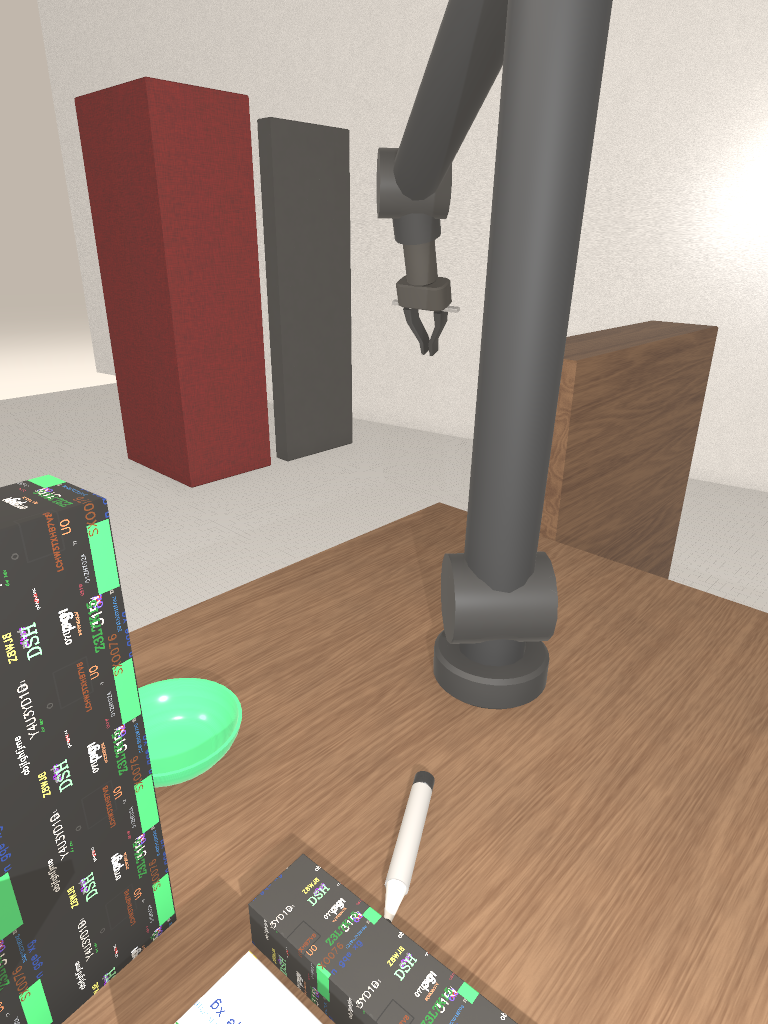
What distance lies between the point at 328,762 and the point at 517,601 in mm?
218

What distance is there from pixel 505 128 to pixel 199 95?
254.1 centimetres

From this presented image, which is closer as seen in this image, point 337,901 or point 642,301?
point 337,901

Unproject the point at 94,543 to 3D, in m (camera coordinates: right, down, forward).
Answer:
(-0.140, 0.015, 0.316)

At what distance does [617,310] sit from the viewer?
9.984 ft

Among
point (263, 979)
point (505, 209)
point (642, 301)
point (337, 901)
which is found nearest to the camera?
point (263, 979)

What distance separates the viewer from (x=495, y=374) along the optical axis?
518 mm

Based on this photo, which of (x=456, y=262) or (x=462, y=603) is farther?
(x=456, y=262)

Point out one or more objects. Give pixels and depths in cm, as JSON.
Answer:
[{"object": "bowl", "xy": [187, 726], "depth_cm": 59.6}]

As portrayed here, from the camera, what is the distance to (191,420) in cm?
283.5

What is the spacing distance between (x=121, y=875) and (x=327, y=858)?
0.495 feet

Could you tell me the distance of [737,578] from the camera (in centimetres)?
219.3

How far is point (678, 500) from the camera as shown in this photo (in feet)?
6.560

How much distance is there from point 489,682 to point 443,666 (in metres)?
0.049

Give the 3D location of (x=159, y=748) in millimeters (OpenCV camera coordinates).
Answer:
(-195, 206, 570)

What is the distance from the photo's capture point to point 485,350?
0.521 meters

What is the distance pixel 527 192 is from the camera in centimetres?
45.4

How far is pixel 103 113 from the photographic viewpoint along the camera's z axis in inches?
101.46
